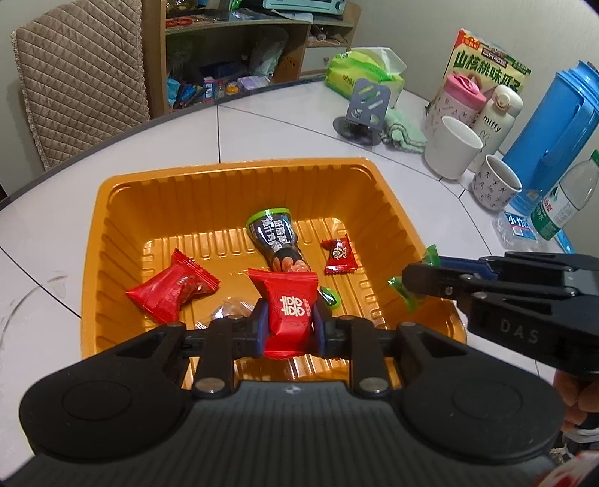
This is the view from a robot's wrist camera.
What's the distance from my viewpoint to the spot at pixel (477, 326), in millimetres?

about 103 mm

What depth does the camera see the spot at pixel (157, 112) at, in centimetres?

about 80.6 cm

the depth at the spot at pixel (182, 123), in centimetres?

about 38.3 cm

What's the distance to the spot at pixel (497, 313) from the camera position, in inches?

about 3.7 in

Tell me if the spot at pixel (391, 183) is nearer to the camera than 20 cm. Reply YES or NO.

NO

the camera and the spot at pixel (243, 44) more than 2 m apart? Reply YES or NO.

NO

